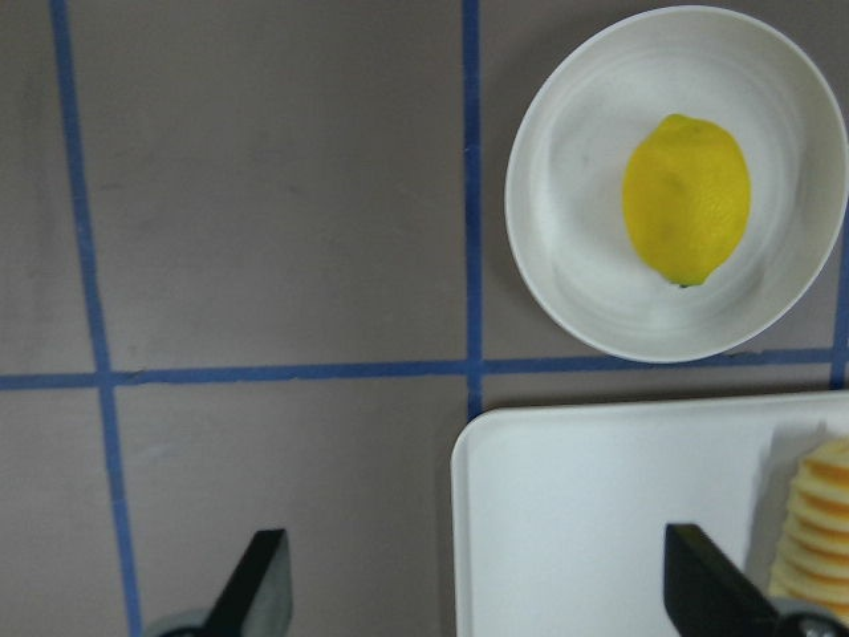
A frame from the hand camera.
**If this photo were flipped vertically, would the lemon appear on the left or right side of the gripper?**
Right.

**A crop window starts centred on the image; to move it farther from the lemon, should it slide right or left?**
Left.

